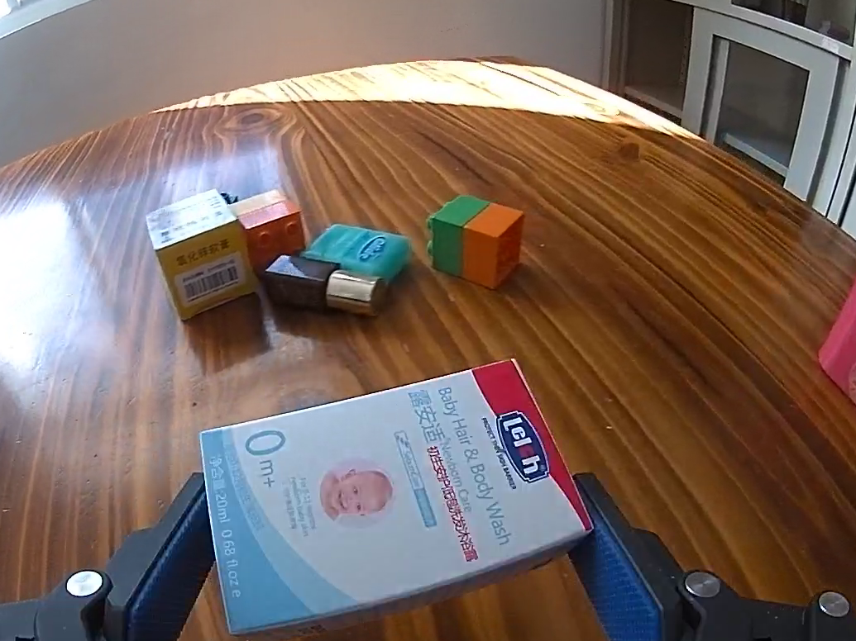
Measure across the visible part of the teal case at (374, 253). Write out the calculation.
Actual span ≈ 5.1 cm
Edge pixels: (315, 239), (408, 261)
Apparent span = √((408 - 315)² + (261 - 239)²) = 96 px
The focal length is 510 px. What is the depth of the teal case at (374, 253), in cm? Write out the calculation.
Depth = focal length · actual span / apparent span = 510 · 5.1 / 96 = 27.1 cm
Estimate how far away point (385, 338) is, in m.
0.231
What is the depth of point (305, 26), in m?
1.041
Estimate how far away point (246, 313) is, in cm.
25.1
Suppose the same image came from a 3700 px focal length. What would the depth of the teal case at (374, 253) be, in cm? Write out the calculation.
Depth = focal length · actual span / apparent span = 3700 · 5.1 / 96 = 196.6 cm
